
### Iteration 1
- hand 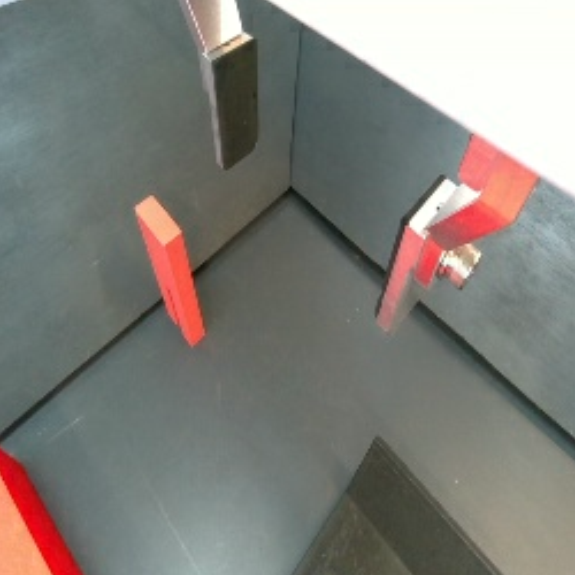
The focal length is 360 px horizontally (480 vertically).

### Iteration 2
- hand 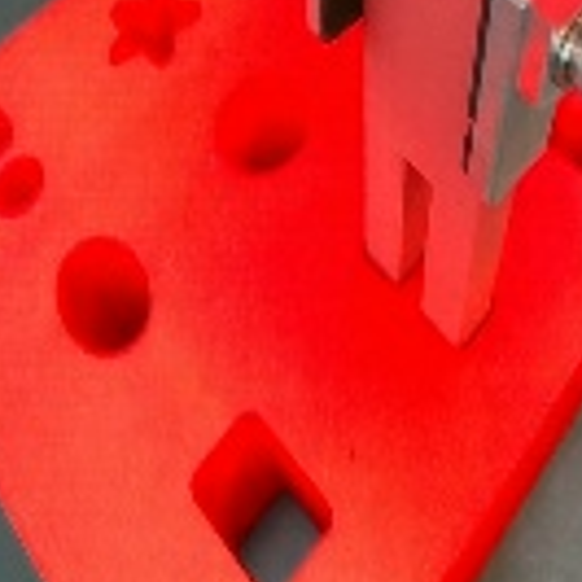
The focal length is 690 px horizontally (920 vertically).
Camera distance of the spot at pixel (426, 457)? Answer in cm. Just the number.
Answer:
18.6
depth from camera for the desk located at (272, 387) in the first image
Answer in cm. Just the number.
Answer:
30.5
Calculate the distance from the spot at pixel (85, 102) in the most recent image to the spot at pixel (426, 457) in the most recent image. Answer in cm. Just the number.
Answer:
16.2
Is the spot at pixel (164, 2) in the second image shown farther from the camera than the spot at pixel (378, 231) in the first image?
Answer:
no
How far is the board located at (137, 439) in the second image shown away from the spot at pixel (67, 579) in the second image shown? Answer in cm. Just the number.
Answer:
3.1
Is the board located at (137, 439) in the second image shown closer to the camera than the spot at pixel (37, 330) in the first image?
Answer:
yes
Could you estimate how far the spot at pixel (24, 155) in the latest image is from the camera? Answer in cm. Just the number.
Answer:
25.7
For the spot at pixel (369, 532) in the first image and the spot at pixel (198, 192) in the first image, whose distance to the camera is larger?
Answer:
spot at pixel (198, 192) in the first image
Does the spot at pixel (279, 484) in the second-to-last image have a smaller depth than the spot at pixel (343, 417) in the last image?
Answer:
no
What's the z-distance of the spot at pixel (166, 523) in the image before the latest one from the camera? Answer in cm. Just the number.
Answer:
25.4
